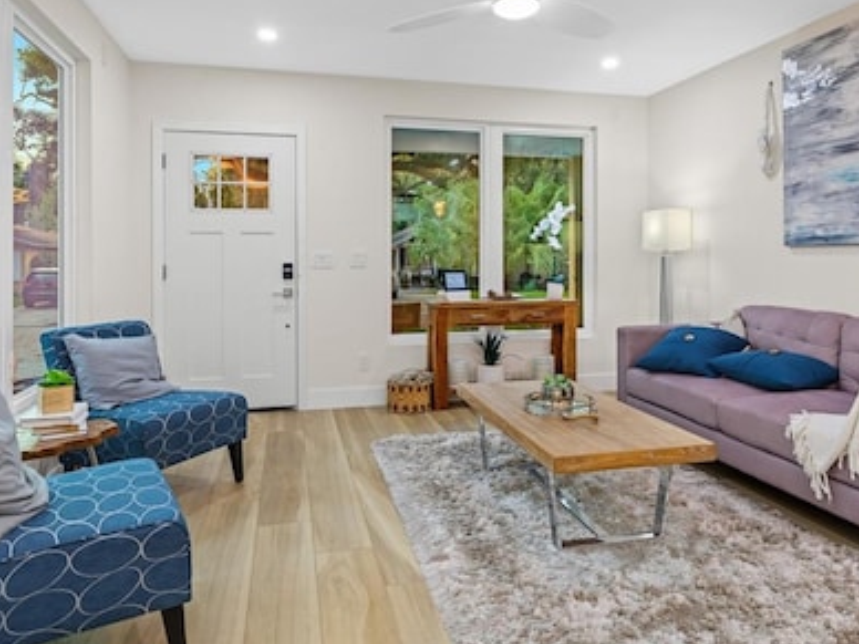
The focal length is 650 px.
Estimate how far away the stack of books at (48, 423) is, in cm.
239.1
